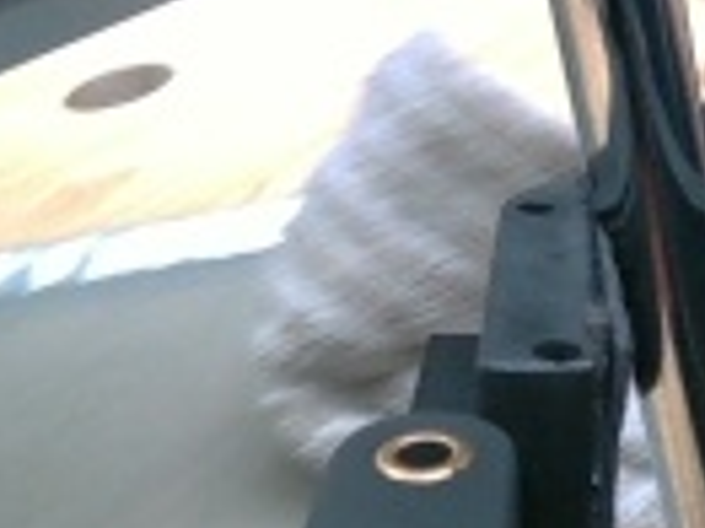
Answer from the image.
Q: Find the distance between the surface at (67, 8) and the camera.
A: 184.9 centimetres
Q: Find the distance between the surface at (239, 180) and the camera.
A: 43.6 centimetres
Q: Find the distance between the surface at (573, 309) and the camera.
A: 8.4 centimetres
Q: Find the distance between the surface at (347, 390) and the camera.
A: 26.6 centimetres
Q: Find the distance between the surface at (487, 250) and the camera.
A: 25.1 centimetres
